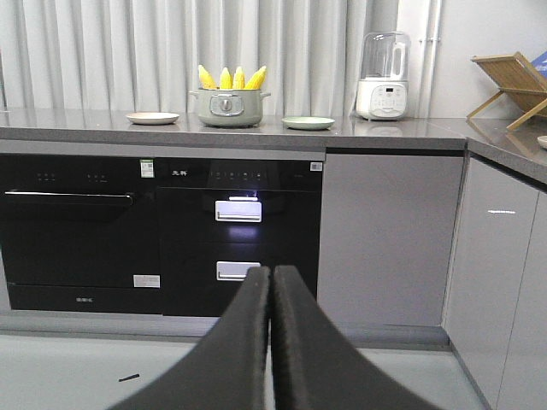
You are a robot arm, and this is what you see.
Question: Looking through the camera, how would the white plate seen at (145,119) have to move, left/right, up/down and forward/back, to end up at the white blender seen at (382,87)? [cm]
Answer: Right by 91.3 cm / up by 16.8 cm / forward by 22.0 cm.

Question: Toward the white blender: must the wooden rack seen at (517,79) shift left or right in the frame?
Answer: Left.

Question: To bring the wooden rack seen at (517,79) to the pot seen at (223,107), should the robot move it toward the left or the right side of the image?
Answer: Left.

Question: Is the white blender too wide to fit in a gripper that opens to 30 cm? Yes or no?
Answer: No.

